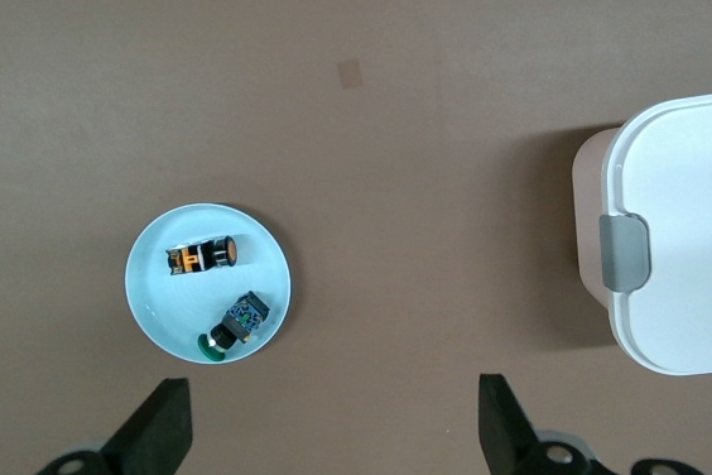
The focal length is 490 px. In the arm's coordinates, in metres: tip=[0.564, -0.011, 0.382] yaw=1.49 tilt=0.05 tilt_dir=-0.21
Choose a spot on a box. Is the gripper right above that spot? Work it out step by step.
Box: pixel (707, 219)
Where the gripper would land: (362, 206)
Offset right in the picture ≈ 0.286 m
Offset up in the picture ≈ 0.009 m, after correcting for the viewing angle (in raw pixels, the point is below the landing spot)
Picture right, in the arm's axes = (cos(yaw), sin(yaw)) = (cos(1.49), sin(1.49)) = (0.081, 0.997)
Picture up, in the arm's axes = (-sin(yaw), cos(yaw)) = (-0.997, 0.081)
Move = offset right × picture right + offset up × picture up = 0.286 × (0.081, 0.997) + 0.009 × (-0.997, 0.081) = (0.014, 0.286) m
Goal = tip + move = (0.564, -0.011) + (0.014, 0.286) = (0.578, 0.275) m
Distance to move = √(0.014² + 0.286²) = 0.286 m
Lined up (within 0.02 m)? 0.286 ≥ 0.02, so no
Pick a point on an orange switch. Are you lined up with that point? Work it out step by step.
Orange switch: pixel (205, 258)
Where the gripper would land: (362, 206)
Offset right in the picture ≈ -0.168 m
Offset up in the picture ≈ -0.048 m
Picture right, in the arm's axes = (cos(yaw), sin(yaw)) = (cos(1.49), sin(1.49)) = (0.081, 0.997)
Picture up, in the arm's axes = (-sin(yaw), cos(yaw)) = (-0.997, 0.081)
Move = offset right × picture right + offset up × picture up = -0.168 × (0.081, 0.997) + (-0.048) × (-0.997, 0.081) = (0.034, -0.171) m
Goal = tip + move = (0.564, -0.011) + (0.034, -0.171) = (0.598, -0.182) m
Distance to move = √(0.034² + (-0.171)²) = 0.174 m
Lined up (within 0.02 m)? 0.174 ≥ 0.02, so no
